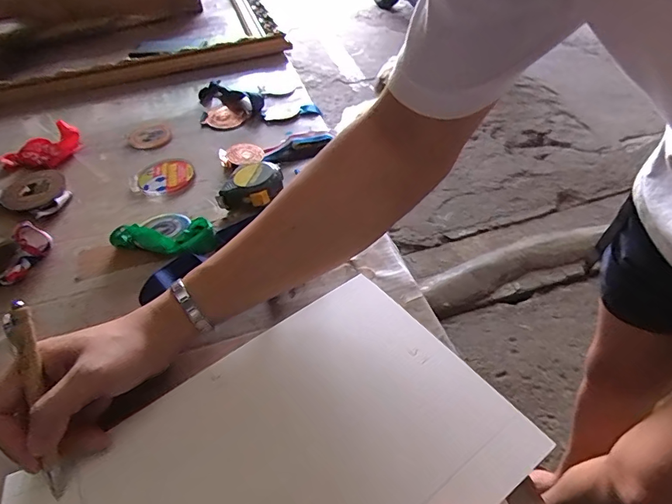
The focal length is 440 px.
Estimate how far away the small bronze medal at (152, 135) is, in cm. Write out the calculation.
Edges: (127, 141), (172, 133)
True size ≈ 6.7 cm
Size in pixels = √((172 − 127)² + (141 − 133)²) = 46 px
Distance = focal length × true size / size in pixels = 440 × 6.7 / 46 = 64.1 cm
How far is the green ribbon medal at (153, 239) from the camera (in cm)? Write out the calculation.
Edges: (109, 241), (215, 234)
True size ≈ 11.4 cm
Size in pixels = √((215 − 109)² + (241 − 234)²) = 106 px
Distance = focal length × true size / size in pixels = 440 × 11.4 / 106 = 47.3 cm
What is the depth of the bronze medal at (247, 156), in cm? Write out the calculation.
Edges: (226, 157), (263, 150)
True size ≈ 5.1 cm
Size in pixels = √((263 − 226)² + (157 − 150)²) = 38 px
Distance = focal length × true size / size in pixels = 440 × 5.1 / 38 = 59.1 cm
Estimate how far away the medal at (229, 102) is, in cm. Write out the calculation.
Edges: (198, 101), (264, 101)
True size ≈ 10.4 cm
Size in pixels = 264 − 198 = 66 px
Distance = focal length × true size / size in pixels = 440 × 10.4 / 66 = 69.3 cm
